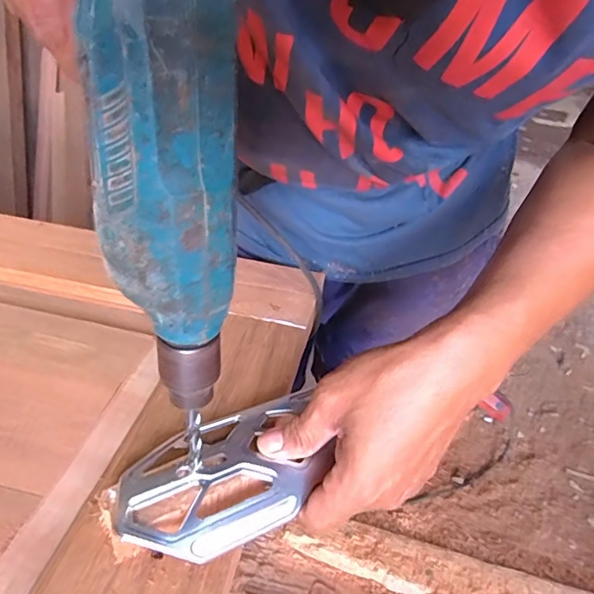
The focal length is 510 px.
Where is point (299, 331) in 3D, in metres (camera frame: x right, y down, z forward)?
(0.002, 0.032, 0.475)

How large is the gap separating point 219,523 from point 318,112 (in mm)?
266

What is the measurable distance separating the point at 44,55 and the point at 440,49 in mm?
1726

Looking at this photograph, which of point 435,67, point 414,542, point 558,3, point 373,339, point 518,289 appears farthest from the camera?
point 373,339

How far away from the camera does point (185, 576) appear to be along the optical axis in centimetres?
29.2

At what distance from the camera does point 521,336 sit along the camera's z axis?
0.995 ft

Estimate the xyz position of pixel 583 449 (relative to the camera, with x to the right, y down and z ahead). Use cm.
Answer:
(78.4, 41.8, 139.7)

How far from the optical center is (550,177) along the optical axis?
1.221 ft

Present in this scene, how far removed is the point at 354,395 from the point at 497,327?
9.1cm

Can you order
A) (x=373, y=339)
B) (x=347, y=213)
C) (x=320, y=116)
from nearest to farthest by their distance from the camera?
1. (x=320, y=116)
2. (x=347, y=213)
3. (x=373, y=339)

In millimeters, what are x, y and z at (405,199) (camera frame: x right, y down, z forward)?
(103, -93, 487)

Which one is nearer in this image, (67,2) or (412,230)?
(67,2)

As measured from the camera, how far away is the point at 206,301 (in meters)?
0.23

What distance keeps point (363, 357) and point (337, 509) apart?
0.288 feet

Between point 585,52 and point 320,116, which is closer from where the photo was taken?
point 585,52

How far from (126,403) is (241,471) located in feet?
0.45

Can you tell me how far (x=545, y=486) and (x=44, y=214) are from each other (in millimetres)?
1618

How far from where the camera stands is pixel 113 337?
461 millimetres

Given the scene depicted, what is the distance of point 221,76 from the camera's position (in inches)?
7.69

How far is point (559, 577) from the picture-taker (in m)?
0.38

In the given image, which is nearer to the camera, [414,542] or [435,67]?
[435,67]

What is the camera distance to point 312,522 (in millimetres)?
305

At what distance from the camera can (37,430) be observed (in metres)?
0.37
